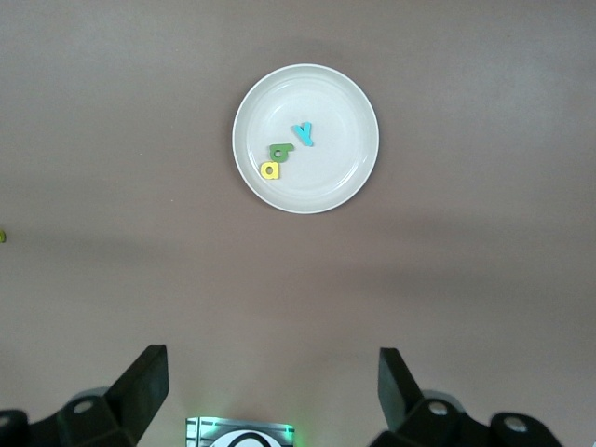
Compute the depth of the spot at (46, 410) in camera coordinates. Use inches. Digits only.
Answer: 25.0
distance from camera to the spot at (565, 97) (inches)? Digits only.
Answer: 19.5
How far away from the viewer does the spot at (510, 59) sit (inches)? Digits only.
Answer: 18.9
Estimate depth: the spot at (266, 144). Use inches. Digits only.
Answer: 19.8
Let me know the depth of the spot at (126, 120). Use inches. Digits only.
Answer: 19.5
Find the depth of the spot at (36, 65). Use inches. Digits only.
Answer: 18.7
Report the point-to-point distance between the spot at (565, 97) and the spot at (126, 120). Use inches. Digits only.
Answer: 24.1
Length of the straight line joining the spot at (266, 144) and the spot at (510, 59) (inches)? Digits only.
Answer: 13.8
